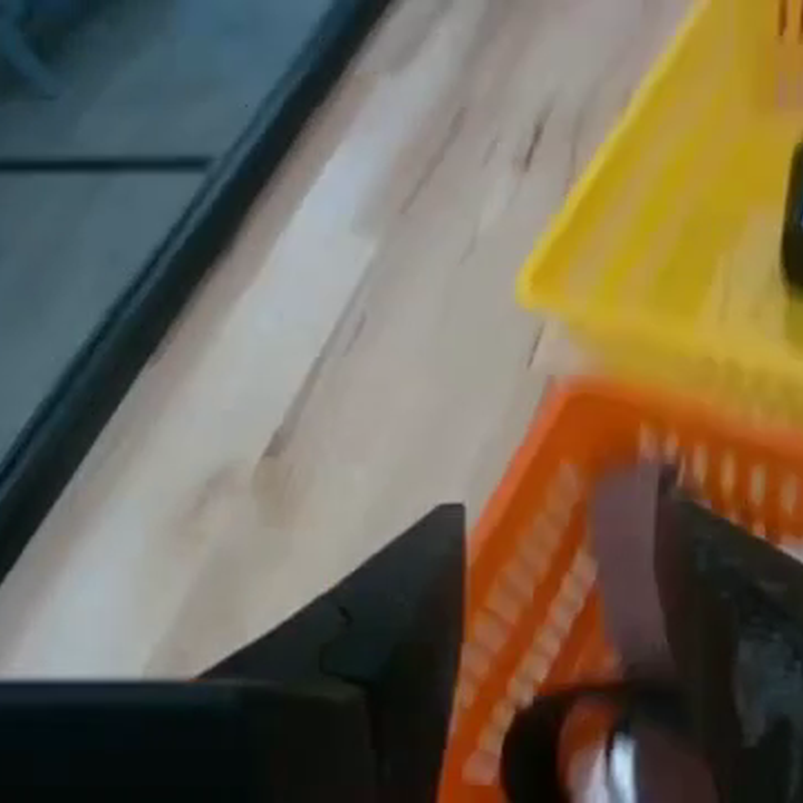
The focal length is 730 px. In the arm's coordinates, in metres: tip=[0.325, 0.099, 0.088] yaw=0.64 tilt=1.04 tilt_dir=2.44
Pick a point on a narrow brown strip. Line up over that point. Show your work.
Narrow brown strip: pixel (632, 556)
Spot straight below the gripper: (654, 663)
Offset right in the picture: about 0.000 m
Offset up in the picture: about 0.020 m
Picture right, in the arm's axes = (cos(yaw), sin(yaw)) = (cos(0.64), sin(0.64)) = (0.802, 0.597)
Picture up, in the arm's axes = (-sin(yaw), cos(yaw)) = (-0.597, 0.802)
Move = offset right * picture right + offset up * picture up = 0.000 * (0.802, 0.597) + 0.020 * (-0.597, 0.802) = (-0.012, 0.016) m
Goal = tip + move = (0.325, 0.099) + (-0.012, 0.016) = (0.313, 0.115) m
Length of the move = sqrt((-0.012)^2 + 0.016^2) = 0.02000 m
Lined up to begin with (within 0.02 m)? 0.02000 >= 0.02, so no
